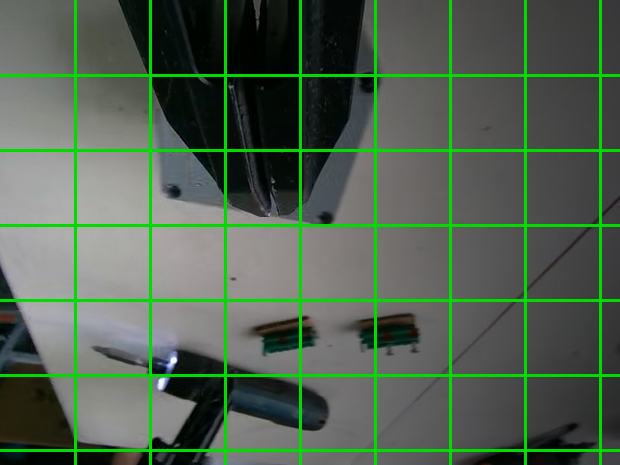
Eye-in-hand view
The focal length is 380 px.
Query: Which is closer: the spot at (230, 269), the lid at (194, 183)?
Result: the lid at (194, 183)
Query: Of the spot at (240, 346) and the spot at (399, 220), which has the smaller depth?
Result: the spot at (399, 220)
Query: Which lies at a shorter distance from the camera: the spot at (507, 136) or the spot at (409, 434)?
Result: the spot at (507, 136)
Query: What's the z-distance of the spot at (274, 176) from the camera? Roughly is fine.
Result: 7 cm
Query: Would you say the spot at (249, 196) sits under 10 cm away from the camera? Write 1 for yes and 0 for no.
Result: 1
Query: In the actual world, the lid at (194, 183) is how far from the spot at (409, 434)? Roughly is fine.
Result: 43 cm
